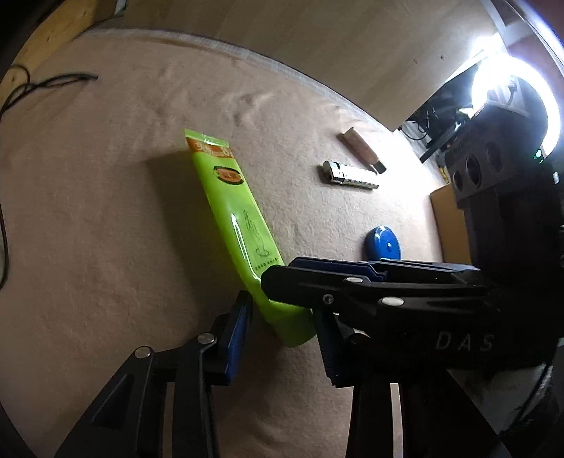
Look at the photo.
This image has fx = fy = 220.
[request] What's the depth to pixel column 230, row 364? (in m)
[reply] Roughly 0.068 m from the viewpoint.
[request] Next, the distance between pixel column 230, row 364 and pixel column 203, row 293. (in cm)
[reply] Around 6.1 cm, point to point.
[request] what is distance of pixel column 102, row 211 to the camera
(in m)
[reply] Depth: 0.100 m.
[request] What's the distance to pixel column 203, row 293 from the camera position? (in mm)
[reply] Looks like 121 mm.
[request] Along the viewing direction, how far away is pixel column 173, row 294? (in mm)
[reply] The camera is 112 mm from pixel column 173, row 294.
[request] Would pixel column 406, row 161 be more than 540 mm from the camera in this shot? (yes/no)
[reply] No
